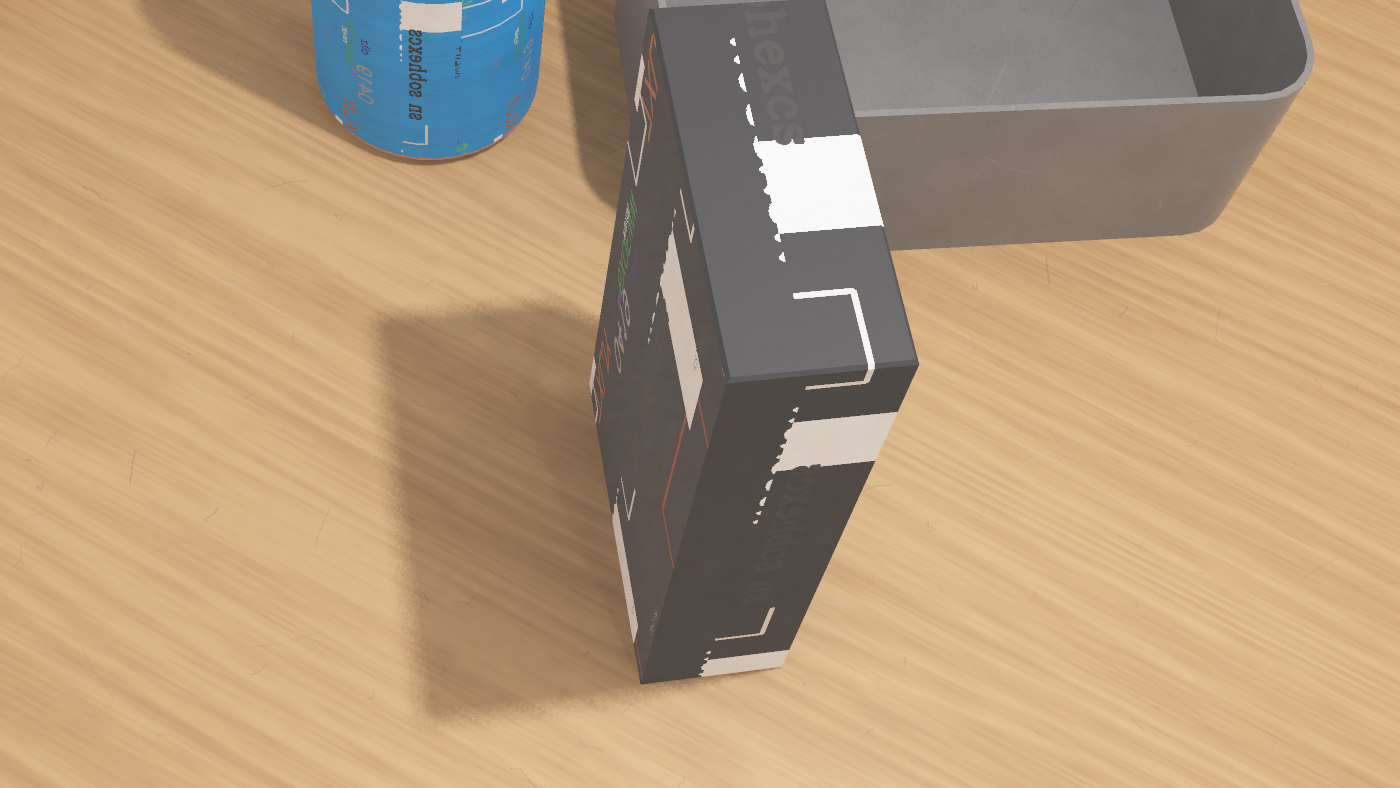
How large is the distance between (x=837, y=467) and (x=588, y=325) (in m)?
0.165

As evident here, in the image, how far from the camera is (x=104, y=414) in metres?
0.531

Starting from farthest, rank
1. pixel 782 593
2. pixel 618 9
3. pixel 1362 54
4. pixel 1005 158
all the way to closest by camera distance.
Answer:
pixel 1362 54 > pixel 618 9 > pixel 1005 158 > pixel 782 593

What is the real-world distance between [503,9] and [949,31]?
0.538 ft

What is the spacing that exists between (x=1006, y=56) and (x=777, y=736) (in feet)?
0.783

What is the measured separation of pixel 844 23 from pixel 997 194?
3.55 inches

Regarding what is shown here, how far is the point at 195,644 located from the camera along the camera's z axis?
50.4 centimetres

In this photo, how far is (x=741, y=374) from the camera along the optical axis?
37.0 cm

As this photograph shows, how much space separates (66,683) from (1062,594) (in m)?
0.263

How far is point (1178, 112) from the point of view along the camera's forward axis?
0.543 meters

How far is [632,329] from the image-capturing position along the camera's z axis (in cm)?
47.0

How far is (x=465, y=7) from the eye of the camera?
1.706 ft

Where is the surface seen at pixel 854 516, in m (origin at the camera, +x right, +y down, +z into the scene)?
(0.043, 0.034, 0.544)

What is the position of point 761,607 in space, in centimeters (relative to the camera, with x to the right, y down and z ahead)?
(1.5, 5.2, 47.8)

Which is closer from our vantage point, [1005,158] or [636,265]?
[636,265]

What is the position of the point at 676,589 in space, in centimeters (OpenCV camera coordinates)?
(-0.5, 4.5, 45.8)

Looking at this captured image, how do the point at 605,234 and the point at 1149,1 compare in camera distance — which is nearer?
the point at 605,234

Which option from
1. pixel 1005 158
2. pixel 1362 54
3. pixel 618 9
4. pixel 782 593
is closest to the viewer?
pixel 782 593

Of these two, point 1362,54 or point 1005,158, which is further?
point 1362,54

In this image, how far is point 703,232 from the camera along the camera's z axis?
1.260 ft

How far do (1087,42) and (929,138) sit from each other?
12.0 cm

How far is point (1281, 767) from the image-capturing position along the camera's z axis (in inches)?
20.67

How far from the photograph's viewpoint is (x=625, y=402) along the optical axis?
0.491 m
